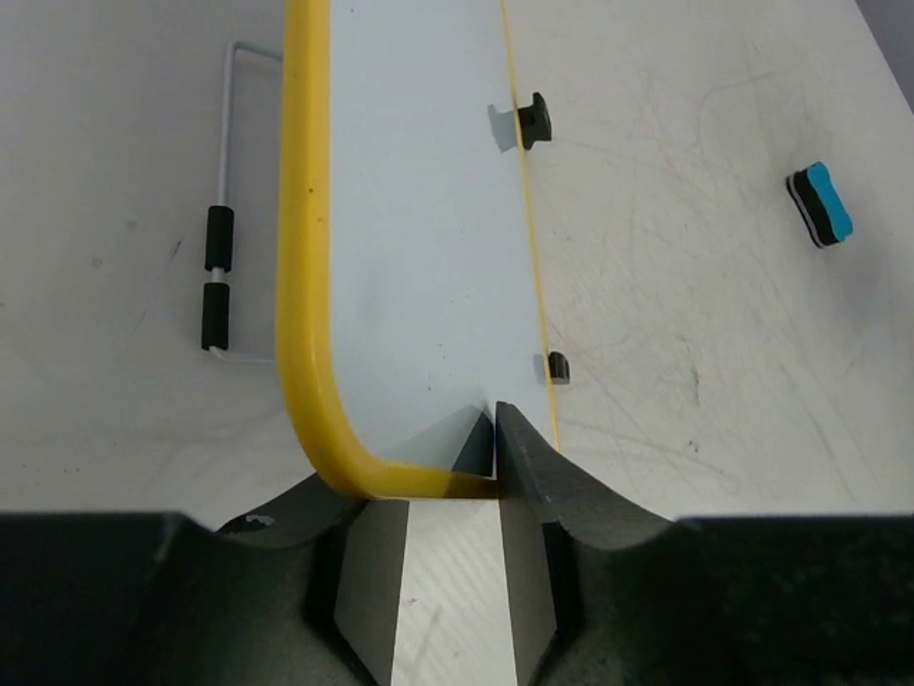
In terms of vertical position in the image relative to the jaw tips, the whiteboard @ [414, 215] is further up.
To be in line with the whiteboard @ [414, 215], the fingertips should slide 0.8 centimetres left.
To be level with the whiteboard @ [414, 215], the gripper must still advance 1.8 centimetres.
